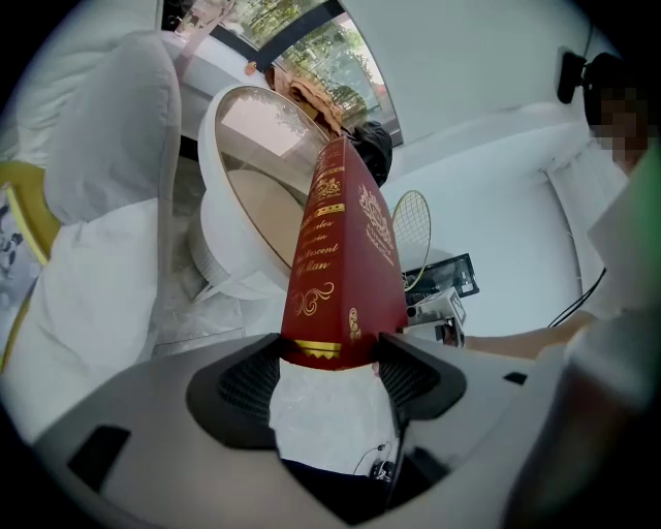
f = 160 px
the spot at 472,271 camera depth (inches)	45.1
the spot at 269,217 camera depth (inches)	19.8
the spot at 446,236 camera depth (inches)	62.0
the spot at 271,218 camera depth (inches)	20.1
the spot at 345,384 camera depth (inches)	31.9
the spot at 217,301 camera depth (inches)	17.4
